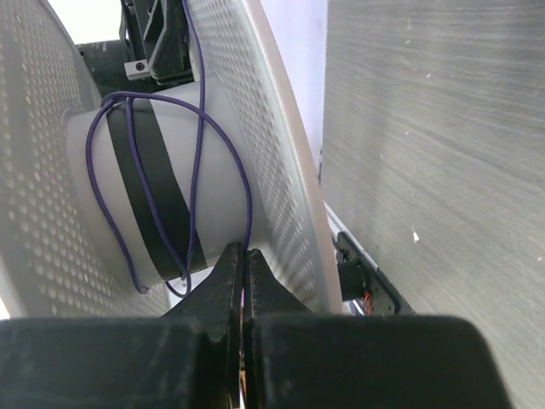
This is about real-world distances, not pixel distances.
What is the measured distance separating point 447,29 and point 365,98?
0.180 meters

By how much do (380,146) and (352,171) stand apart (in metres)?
0.102

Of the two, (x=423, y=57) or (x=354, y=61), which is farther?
(x=354, y=61)

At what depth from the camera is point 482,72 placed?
33.1 centimetres

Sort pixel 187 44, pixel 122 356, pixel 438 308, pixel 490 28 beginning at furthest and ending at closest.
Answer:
pixel 438 308, pixel 490 28, pixel 187 44, pixel 122 356

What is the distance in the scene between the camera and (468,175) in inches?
14.33

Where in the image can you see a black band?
(151,191)

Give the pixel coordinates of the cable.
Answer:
(198, 146)

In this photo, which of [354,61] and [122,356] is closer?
[122,356]

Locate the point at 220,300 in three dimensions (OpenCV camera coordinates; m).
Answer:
(-0.013, 0.023, 0.087)

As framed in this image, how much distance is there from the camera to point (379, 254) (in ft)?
1.857

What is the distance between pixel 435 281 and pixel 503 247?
0.382 ft

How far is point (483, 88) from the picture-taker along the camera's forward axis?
1.089 feet

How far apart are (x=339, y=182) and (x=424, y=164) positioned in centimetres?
25.3

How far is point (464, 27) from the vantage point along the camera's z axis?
0.342m

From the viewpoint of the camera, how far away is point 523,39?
0.949 ft

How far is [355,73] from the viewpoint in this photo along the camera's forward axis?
55.5 cm

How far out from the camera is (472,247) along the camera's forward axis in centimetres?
37.2

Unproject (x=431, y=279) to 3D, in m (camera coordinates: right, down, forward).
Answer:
(0.187, 0.088, 0.443)
